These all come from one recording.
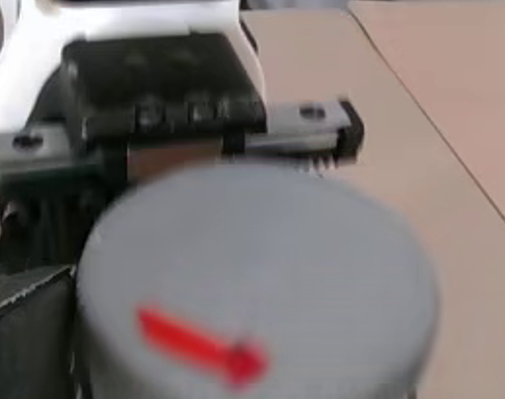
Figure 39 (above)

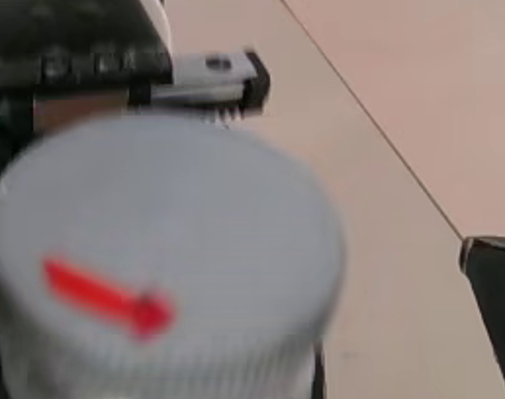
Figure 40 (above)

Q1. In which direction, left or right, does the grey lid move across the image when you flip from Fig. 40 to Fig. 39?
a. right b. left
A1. a.

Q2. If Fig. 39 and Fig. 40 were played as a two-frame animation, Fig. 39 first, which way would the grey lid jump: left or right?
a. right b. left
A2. b.

